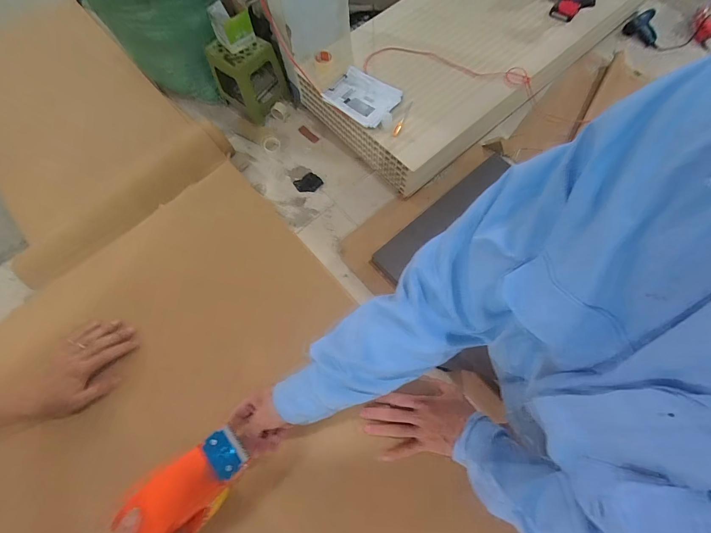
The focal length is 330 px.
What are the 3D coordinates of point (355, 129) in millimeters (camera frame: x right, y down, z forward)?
(0, -645, 1566)

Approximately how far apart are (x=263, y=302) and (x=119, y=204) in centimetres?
123.2

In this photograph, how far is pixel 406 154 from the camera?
4.757 feet

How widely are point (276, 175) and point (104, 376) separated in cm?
128.3

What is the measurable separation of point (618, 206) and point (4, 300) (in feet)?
6.811

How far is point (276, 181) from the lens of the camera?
1.676 m

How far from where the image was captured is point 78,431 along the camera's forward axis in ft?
1.868

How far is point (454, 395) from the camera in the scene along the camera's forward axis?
54.1 centimetres

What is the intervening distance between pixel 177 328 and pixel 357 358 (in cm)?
43.3

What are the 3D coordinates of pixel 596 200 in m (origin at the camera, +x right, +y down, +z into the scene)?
(0.175, -0.048, 0.241)

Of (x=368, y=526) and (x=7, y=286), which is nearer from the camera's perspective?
(x=368, y=526)

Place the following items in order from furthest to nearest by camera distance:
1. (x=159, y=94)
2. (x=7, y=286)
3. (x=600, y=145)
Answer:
1. (x=159, y=94)
2. (x=7, y=286)
3. (x=600, y=145)

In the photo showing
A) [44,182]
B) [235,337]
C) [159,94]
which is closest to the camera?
[235,337]

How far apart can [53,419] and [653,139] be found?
845mm

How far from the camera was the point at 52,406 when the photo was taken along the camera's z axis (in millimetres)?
529

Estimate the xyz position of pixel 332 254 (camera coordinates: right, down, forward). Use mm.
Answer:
(-109, -56, 1557)

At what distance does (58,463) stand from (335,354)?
0.514m

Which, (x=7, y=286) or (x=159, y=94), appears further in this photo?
(x=159, y=94)

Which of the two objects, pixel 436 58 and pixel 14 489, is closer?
pixel 14 489

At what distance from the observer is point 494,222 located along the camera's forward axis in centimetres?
33.7

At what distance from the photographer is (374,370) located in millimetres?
432

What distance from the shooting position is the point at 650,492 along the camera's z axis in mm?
243

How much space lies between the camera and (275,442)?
48.4 centimetres
